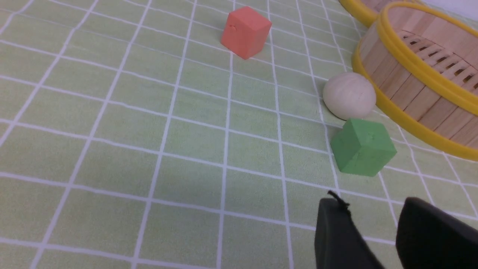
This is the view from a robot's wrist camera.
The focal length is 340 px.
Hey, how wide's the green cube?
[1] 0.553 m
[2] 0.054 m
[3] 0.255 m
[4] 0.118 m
2
